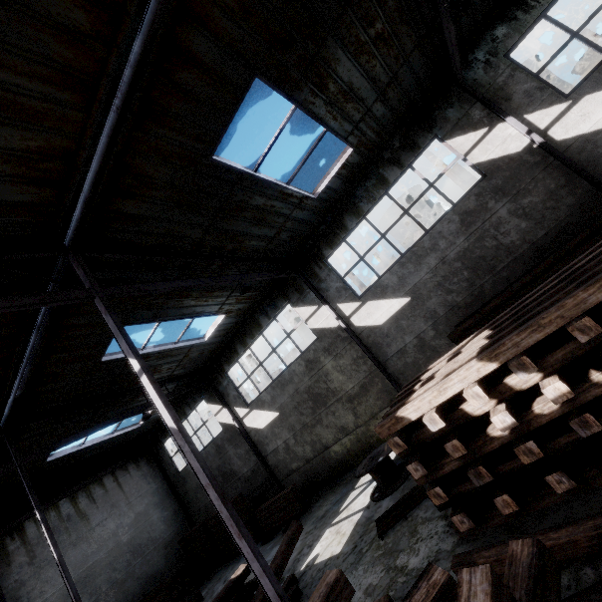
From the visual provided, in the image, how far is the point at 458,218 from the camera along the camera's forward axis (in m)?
9.96

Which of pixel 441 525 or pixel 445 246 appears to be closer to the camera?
pixel 441 525

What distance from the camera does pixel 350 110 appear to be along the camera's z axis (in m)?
8.46

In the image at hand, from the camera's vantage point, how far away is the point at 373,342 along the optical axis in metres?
12.0

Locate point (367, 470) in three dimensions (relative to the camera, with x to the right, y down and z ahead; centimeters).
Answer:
(180, 461, 878)

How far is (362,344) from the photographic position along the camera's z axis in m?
12.1

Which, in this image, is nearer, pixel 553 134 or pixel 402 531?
pixel 402 531

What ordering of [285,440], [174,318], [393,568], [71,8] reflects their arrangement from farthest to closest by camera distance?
[285,440] → [174,318] → [393,568] → [71,8]

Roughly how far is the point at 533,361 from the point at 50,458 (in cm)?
1902

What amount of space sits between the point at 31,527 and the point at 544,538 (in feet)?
67.9

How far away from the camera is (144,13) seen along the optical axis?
4.55m

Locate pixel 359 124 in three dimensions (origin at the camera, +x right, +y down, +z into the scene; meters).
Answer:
(1.68, -5.10, 9.10)

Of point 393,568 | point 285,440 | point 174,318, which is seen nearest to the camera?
point 393,568

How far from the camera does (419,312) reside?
36.0 feet

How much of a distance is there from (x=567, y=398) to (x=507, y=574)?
2.51 meters

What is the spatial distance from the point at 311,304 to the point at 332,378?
3119mm

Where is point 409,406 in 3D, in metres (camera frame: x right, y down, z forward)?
(1.77, 1.71, 5.27)

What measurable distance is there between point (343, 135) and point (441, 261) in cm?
500

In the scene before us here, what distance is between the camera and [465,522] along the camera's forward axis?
4.83 metres

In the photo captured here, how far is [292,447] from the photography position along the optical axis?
47.9 ft

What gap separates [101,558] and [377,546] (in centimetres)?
1639

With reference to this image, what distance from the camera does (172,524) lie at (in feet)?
61.0

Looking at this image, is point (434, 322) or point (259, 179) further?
point (434, 322)
